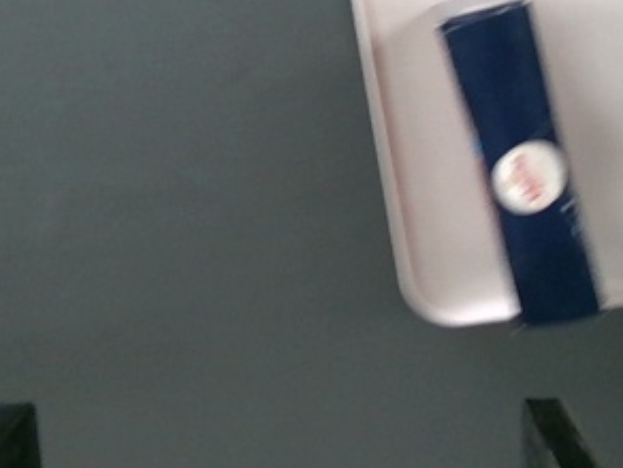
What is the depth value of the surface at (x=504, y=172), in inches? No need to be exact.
16in
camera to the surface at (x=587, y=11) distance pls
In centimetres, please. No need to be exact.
43cm
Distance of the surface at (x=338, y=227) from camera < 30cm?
no
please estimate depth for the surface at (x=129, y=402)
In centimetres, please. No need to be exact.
53cm
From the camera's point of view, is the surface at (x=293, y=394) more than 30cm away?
yes
